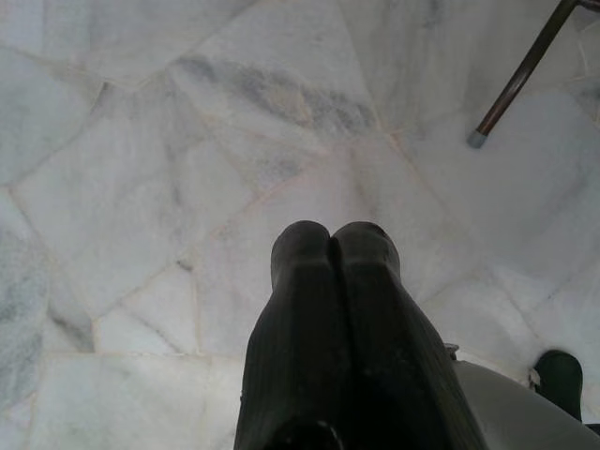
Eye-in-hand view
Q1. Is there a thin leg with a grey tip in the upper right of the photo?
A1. Yes, a thin brown leg with a grey tip is there.

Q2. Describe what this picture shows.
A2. A dark two-fingered gripper points over a pale, grey-veined stone floor, with a thin brown metal leg at the upper right and a dark shoe-like shape at the lower right.

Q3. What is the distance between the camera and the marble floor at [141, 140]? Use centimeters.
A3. Relative to the camera, the marble floor at [141, 140] sits at a depth of 69.6 cm.

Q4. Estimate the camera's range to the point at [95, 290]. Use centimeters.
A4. From the lens, the point at [95, 290] is about 68.3 cm away.

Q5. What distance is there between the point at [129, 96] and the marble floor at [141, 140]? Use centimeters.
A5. Straight-line distance, the point at [129, 96] to the marble floor at [141, 140]: 9.0 cm.

